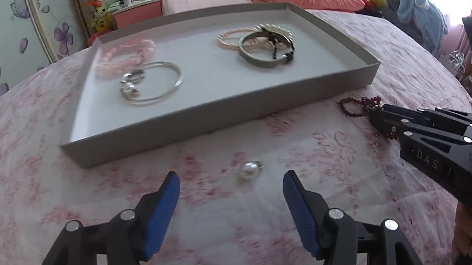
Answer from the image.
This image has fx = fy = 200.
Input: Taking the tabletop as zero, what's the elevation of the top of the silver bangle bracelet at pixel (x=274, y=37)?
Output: 19 millimeters
